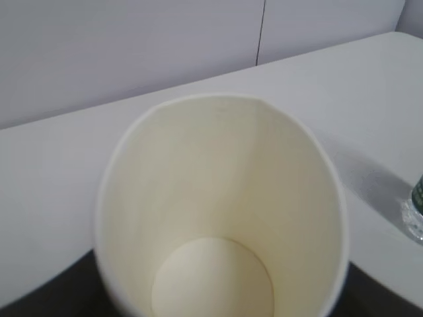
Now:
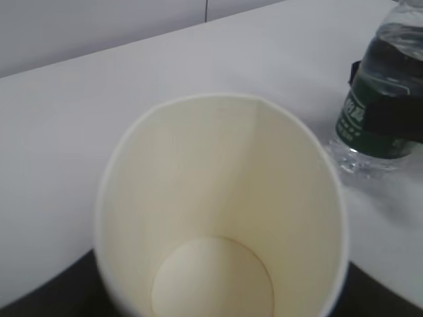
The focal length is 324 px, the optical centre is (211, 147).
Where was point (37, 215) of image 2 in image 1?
[88, 242]
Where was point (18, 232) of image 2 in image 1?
[70, 257]
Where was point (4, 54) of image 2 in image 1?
[68, 89]
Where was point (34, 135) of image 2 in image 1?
[89, 164]
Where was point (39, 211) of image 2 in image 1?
[90, 237]
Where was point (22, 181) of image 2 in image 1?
[76, 208]
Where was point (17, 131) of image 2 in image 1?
[75, 160]
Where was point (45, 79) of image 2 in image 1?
[102, 113]
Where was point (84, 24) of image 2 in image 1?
[140, 65]
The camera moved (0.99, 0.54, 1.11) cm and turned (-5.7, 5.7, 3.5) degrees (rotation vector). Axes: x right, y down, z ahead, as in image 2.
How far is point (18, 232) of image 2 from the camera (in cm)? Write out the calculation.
Same point in image 1: (70, 257)
Lens distortion: small
Without the rotation = (70, 257) rotated by (5.7, -5.7, -3.5) degrees = (41, 236)
Parallax in x = 41 - 18 = 23 px
Pixels from centre = 41 - 211 = -170 px
Depth = (focal length * move right - pixels from centre * move ahead) / parallax = (324 * 0.99 - (-170) * 1.11) / 23 = (320.76 - (-188.7)) / 23 = 509.46 / 23 = 22.2 cm
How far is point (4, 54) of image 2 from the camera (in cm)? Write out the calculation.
Same point in image 1: (68, 89)
Lens distortion: small
Without the rotation = (68, 89) rotated by (5.7, -5.7, -3.5) degrees = (19, 62)
Parallax in x = 19 - 4 = 15 px
Pixels from centre = 19 - 211 = -192 px
Depth = (focal length * move right - pixels from centre * move ahead) / parallax = (324 * 0.99 - (-192) * 1.11) / 15 = (320.76 - (-213.12)) / 15 = 533.88 / 15 = 35.6 cm
